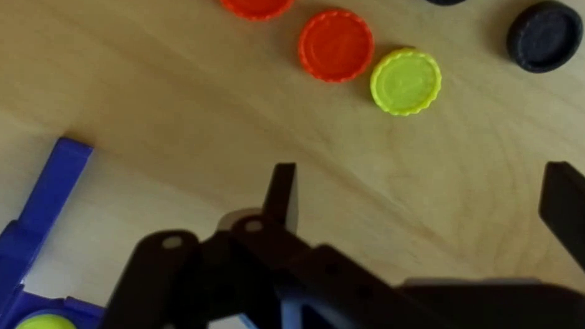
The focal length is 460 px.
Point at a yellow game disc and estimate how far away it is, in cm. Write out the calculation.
Location: (406, 74)
Opposite edges: (371, 89), (440, 74)
Apparent size = sqrt((440 - 371)^2 + (89 - 74)^2) = 71 px
Actual size: about 3.2 cm
Distance from the camera = focal length * actual size / apparent size = 460 * 3.2 / 71 = 20.7 cm
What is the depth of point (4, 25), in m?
0.18
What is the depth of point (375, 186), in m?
0.24
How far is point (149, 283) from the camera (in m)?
0.09
